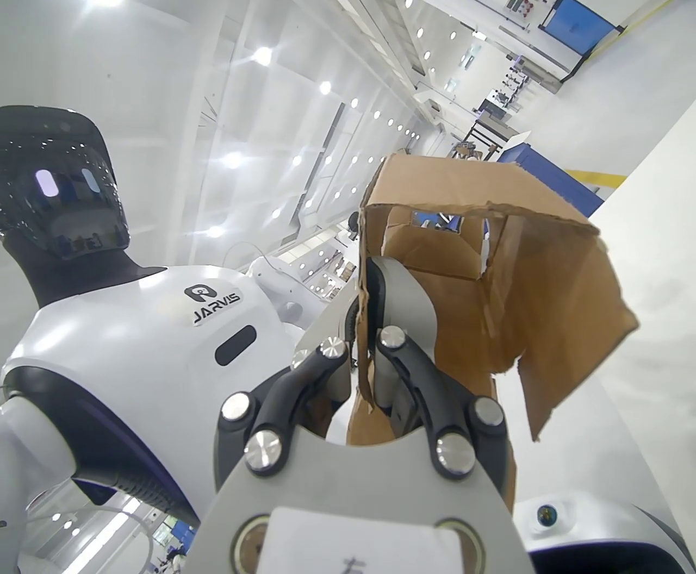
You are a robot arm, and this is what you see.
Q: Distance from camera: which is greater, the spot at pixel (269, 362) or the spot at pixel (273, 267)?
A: the spot at pixel (273, 267)
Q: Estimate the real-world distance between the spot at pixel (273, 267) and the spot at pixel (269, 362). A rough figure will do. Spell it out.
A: twenty-three centimetres
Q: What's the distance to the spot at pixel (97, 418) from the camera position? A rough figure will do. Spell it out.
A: twenty-one centimetres
